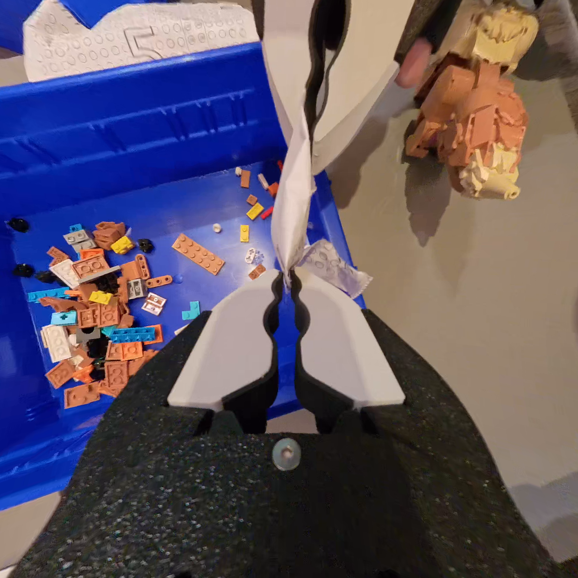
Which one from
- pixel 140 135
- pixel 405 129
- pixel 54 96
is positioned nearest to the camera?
pixel 54 96

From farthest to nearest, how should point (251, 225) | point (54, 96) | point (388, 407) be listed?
point (251, 225) > point (54, 96) > point (388, 407)

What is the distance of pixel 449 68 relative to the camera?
7.76 inches

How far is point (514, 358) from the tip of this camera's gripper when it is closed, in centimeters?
27.8

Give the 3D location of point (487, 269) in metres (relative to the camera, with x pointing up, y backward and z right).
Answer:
(0.021, -0.259, 0.212)

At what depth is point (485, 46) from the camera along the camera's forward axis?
0.19 meters

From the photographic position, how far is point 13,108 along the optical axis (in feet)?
0.45

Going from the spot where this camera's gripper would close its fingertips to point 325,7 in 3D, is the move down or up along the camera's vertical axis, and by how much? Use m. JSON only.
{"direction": "up", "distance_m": 0.107}

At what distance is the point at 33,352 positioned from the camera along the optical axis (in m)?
0.21

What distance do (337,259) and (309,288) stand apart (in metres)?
0.05

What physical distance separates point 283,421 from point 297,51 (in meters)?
0.27

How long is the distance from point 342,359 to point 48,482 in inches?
6.53

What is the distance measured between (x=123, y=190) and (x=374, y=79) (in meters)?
0.23

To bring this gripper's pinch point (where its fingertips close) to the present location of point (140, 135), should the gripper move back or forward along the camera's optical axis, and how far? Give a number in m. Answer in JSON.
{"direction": "forward", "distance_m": 0.031}

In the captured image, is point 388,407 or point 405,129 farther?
point 405,129

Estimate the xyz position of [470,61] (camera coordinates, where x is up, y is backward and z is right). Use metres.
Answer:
(0.184, -0.196, 0.147)

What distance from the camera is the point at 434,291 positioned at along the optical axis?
0.832 feet

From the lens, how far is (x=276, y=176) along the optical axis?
0.795 feet

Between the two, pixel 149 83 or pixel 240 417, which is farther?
pixel 149 83

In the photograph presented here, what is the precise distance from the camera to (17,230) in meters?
0.21

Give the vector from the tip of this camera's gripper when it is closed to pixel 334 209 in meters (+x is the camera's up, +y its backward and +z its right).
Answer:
(0.055, -0.052, 0.037)

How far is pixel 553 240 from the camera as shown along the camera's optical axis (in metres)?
0.27

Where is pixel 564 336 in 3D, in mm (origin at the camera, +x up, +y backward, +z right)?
(-52, -263, 298)

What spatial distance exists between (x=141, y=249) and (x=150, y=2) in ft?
0.99

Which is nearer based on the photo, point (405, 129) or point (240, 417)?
point (240, 417)

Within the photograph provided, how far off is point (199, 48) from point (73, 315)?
9.96 inches

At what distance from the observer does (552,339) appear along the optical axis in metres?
0.26
